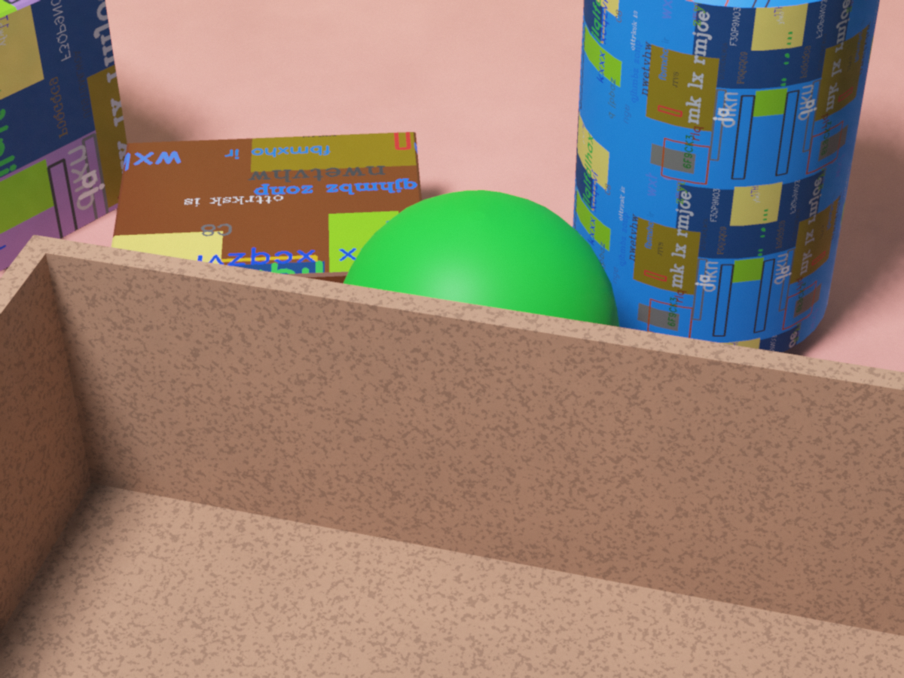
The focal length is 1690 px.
distance from camera to the spot at 587,311 (centimeters):
39.5
Euclidean the spot at 572,172–the spot at 587,311 (centimeters):
15.0
camera depth of the spot at 275,262 (centimeters):
45.4
